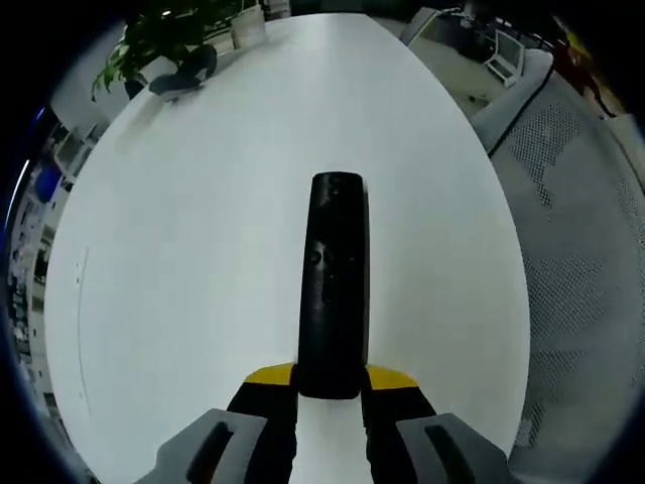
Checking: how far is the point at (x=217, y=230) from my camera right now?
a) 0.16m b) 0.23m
a
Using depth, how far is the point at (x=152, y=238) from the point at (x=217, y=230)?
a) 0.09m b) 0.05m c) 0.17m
a
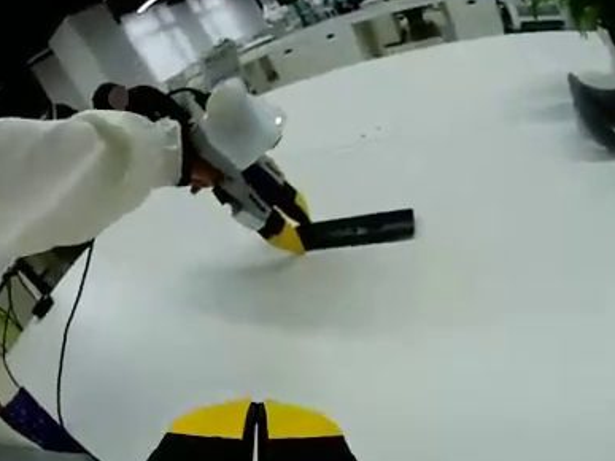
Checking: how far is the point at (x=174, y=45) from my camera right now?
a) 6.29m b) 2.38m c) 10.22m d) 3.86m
d
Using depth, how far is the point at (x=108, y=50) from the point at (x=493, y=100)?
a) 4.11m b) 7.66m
a
